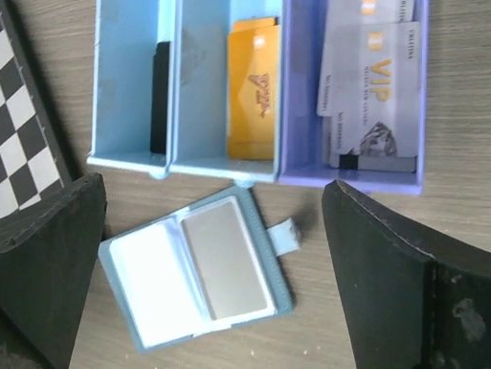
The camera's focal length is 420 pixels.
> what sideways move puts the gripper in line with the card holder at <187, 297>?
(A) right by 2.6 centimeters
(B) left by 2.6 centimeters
B
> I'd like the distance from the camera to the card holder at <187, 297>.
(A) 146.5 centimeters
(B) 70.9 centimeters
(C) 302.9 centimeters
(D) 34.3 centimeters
D
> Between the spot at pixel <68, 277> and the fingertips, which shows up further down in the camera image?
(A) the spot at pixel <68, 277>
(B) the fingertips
A
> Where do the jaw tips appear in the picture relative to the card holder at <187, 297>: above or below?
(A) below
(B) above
B
